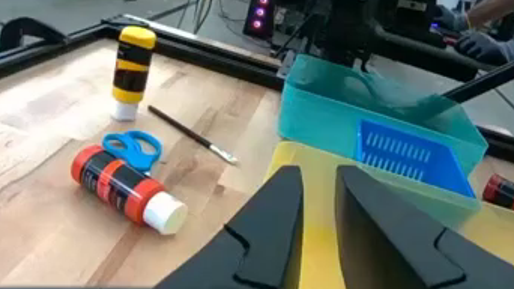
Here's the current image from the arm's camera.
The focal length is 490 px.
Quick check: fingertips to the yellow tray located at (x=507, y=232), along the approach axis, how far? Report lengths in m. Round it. 0.26
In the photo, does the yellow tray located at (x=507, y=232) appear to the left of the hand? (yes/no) no
